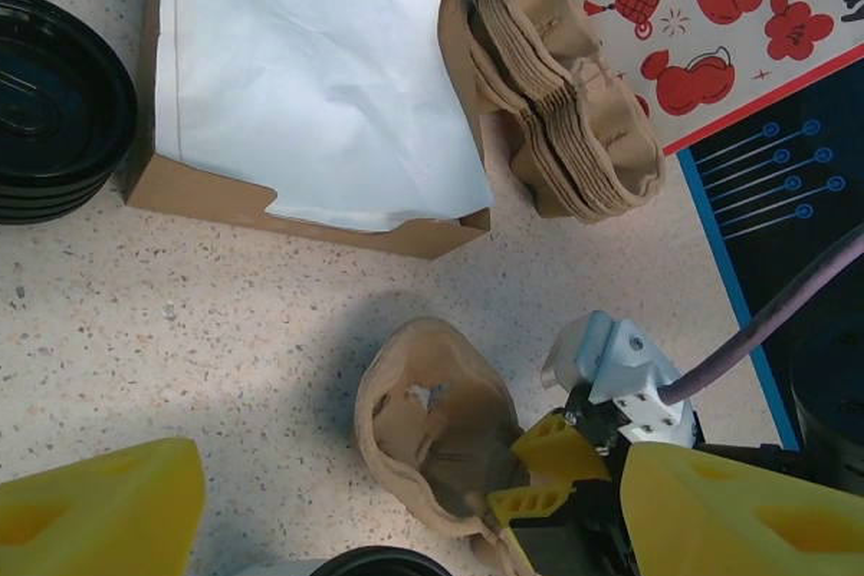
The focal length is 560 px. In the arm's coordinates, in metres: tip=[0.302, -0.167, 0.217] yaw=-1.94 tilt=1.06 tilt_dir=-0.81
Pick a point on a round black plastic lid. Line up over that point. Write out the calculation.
Round black plastic lid: at (38, 91)
Spot straight below the gripper: (127, 500)
Gap right in the image ≈ -0.079 m
Gap up in the image ≈ 0.156 m
Image right, in the arm's axes = (cos(yaw), sin(yaw)) = (cos(-1.94), sin(-1.94)) = (-0.361, -0.933)
Image up, in the arm's axes = (-sin(yaw), cos(yaw)) = (0.933, -0.361)
Move = gap right × image right + gap up × image up = -0.079 × (-0.361, -0.933) + 0.156 × (0.933, -0.361) = (0.174, 0.017) m
New position = tip + move = (0.302, -0.167) + (0.174, 0.017) = (0.476, -0.150) m
Length of the move = √(0.174² + 0.017²) = 0.175 m
Lined up already (within 0.02 m)? 0.175 ≥ 0.02, so no
